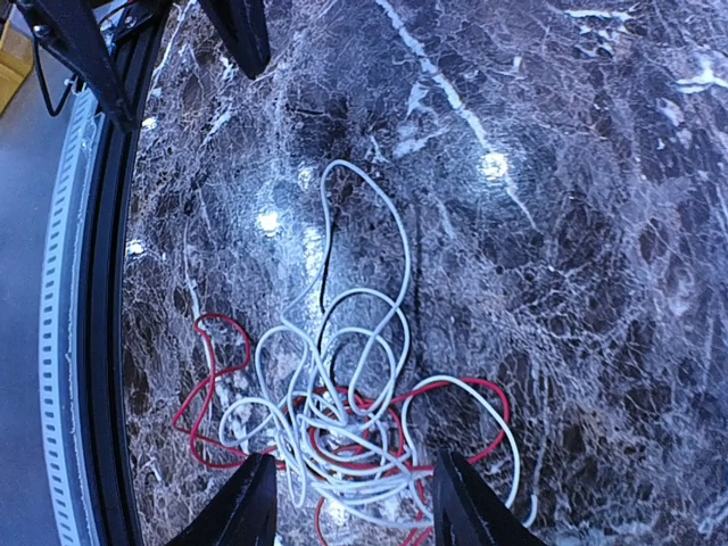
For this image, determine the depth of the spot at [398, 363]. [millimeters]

159

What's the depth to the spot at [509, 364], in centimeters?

14.4

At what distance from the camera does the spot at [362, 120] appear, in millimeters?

187

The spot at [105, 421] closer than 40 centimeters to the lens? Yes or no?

Yes

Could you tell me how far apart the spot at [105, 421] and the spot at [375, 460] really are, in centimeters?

18.8

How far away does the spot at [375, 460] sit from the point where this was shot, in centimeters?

15.4

